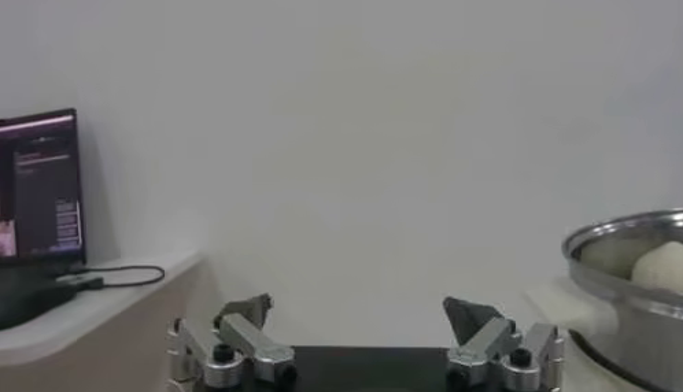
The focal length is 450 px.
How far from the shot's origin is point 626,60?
2.035ft

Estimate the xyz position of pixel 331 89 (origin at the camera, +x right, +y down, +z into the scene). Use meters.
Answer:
(-0.016, -0.159, 0.678)

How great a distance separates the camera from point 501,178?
0.660m

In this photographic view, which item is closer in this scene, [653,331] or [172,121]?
[653,331]

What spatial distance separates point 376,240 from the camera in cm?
69.4

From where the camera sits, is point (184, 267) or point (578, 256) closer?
point (578, 256)

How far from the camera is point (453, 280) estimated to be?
0.686 metres

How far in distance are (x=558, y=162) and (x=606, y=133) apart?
7.5 cm

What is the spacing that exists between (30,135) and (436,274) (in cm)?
67.1

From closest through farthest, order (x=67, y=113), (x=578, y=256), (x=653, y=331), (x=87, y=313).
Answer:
(x=653, y=331), (x=578, y=256), (x=87, y=313), (x=67, y=113)

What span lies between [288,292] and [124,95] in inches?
16.19

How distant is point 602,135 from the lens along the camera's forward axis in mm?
634

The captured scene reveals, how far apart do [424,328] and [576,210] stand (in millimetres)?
285

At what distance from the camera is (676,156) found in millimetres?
621

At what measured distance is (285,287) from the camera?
2.361 ft

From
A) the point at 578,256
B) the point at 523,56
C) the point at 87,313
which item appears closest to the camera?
the point at 578,256

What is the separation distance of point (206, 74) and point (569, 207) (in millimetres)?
581

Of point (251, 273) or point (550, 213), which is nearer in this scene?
point (550, 213)

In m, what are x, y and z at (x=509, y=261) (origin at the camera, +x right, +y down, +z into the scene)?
(0.250, 0.097, 0.671)

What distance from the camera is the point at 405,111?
668 millimetres

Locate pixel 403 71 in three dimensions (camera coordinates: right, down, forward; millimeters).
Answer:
(92, -182, 663)

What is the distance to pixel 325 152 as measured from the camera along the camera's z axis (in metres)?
0.689

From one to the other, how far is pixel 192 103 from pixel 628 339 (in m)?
0.635
